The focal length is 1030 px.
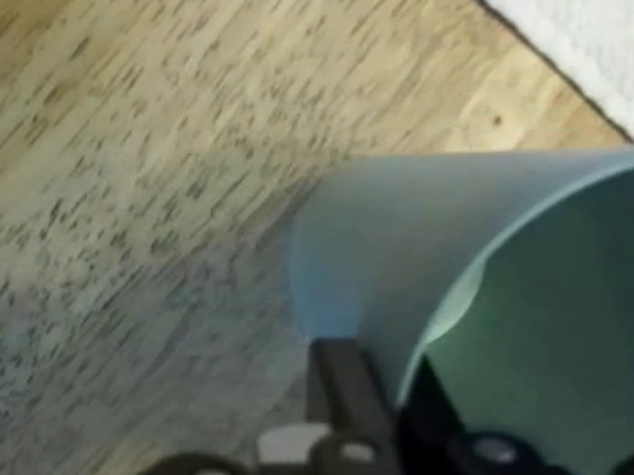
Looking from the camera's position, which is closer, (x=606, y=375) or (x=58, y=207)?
(x=606, y=375)

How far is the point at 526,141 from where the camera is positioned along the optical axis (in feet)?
1.075

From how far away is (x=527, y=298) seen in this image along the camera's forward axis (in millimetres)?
249

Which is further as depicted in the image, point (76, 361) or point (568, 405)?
point (76, 361)

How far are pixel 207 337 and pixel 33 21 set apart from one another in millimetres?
104

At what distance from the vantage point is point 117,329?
0.964 feet

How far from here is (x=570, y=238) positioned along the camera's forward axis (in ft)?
0.773

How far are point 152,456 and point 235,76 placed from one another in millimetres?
117

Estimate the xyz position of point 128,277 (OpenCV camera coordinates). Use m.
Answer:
(-0.054, 0.011, 0.291)

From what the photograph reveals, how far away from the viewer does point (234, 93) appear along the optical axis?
0.289 metres

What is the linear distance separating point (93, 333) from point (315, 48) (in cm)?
10.3

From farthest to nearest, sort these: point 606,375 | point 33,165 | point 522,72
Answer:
point 522,72 → point 33,165 → point 606,375

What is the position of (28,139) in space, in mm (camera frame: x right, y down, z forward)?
(-78, -26, 271)

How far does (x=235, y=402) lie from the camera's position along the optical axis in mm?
314

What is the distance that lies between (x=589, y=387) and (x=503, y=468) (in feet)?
0.364

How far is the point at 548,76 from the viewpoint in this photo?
0.324 metres

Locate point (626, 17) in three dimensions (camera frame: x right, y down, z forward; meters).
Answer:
(0.090, -0.065, 0.325)

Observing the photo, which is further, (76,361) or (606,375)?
(76,361)

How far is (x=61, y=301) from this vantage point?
286 mm

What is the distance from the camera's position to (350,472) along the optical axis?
0.123 meters

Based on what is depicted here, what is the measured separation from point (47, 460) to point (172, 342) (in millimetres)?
51

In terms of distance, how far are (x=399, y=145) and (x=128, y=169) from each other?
0.268 ft

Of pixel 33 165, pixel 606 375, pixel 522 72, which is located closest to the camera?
pixel 606 375
